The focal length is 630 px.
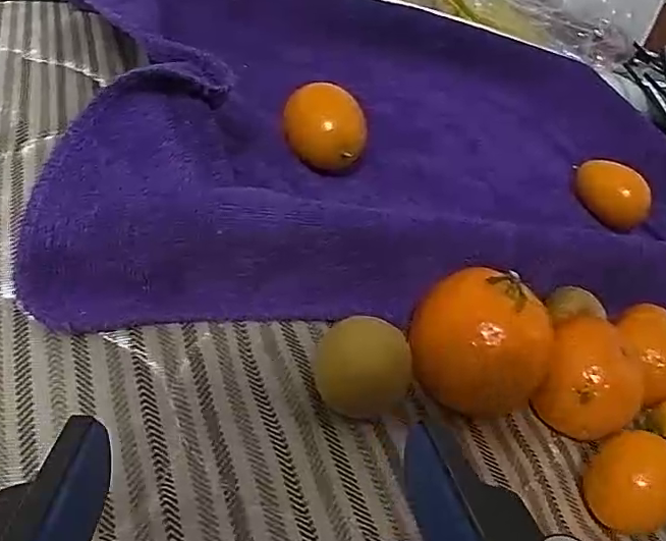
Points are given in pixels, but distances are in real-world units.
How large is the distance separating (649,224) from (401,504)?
0.813 ft

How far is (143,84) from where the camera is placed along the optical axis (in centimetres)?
17.6

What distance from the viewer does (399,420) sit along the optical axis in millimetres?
177

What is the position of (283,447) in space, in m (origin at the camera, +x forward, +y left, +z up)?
(0.156, 0.012, -0.045)

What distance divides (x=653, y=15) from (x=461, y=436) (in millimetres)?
763

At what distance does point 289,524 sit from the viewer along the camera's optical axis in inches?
5.55

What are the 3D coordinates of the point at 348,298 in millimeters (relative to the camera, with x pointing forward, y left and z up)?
(189, -5, -8)

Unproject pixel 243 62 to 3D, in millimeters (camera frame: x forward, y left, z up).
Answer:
(293, 42, 102)

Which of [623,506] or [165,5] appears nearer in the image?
[623,506]

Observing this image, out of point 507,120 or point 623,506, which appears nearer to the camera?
point 623,506

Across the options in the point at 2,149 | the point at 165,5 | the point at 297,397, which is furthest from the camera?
the point at 165,5

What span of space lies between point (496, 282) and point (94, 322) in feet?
0.371

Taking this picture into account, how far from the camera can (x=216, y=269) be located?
6.52 inches

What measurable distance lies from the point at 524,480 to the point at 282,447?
7.6cm

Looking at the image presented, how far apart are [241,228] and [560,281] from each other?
0.125 metres

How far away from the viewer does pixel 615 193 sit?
295 millimetres

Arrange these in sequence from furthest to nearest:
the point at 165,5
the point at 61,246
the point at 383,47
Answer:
the point at 383,47 → the point at 165,5 → the point at 61,246

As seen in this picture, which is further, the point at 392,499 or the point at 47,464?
the point at 392,499

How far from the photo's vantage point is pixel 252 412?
161 mm

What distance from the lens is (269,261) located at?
0.171 metres

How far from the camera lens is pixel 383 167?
0.266 m

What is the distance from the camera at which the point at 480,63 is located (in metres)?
0.383

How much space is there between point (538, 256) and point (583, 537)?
0.310ft
